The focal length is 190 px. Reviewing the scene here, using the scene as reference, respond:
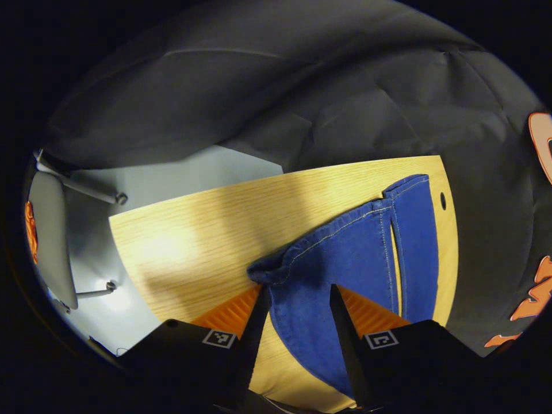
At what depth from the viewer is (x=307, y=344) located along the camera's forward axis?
0.134 meters

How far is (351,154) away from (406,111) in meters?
0.335

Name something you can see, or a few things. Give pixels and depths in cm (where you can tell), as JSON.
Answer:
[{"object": "grey chair", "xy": [48, 229]}, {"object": "wooden table", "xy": [191, 229], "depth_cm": 11.6}]

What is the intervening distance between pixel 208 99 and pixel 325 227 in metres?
0.486

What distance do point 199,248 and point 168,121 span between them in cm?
51.5

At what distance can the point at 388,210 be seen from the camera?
0.206 m

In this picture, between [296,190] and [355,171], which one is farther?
[355,171]

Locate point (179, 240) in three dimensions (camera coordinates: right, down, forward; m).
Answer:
(-0.066, 0.025, 0.111)

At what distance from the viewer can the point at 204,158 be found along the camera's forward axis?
0.890 meters

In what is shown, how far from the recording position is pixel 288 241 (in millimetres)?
145

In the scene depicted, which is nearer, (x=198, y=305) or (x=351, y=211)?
(x=198, y=305)

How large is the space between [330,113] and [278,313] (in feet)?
2.441

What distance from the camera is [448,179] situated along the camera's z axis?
42.7 centimetres

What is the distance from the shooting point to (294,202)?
153 mm

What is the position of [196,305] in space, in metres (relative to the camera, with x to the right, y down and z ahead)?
(-0.060, 0.079, 0.107)

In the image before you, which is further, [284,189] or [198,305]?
[284,189]

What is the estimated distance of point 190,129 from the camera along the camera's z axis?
21.71 inches

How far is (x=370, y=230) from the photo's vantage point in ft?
0.609
